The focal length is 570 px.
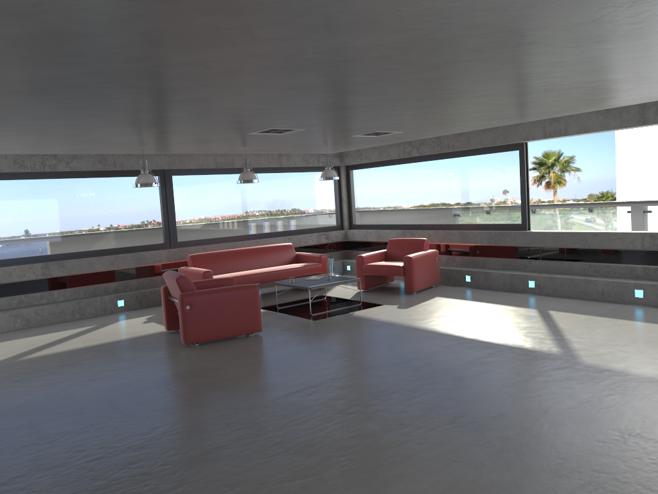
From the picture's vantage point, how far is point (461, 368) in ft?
18.2

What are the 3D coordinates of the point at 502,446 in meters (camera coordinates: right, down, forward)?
(1.16, 1.34, 3.82)

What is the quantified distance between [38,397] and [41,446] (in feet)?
4.30

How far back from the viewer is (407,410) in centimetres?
456

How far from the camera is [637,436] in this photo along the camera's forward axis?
3.85 m

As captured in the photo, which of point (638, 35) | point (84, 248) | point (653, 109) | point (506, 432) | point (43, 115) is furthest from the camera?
point (84, 248)

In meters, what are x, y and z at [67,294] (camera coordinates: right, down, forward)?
(-4.42, 0.80, 9.61)

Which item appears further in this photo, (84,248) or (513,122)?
(84,248)

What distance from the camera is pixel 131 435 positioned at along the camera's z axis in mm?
4403

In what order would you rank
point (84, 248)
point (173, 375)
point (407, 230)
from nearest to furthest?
point (173, 375) → point (84, 248) → point (407, 230)

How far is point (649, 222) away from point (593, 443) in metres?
7.92

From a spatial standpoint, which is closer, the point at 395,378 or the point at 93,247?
the point at 395,378

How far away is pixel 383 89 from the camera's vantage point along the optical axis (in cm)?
498

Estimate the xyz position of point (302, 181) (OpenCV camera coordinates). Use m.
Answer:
(-0.58, -1.47, 12.72)

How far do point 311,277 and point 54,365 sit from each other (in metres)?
4.17

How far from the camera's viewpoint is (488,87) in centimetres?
518

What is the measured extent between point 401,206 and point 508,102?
19.5ft

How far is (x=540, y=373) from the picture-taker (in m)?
5.26

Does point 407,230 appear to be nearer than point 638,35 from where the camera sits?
No

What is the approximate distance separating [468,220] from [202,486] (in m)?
8.22

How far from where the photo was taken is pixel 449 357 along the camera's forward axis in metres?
5.92

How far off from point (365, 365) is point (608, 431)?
2.45m

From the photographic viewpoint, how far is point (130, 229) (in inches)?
409
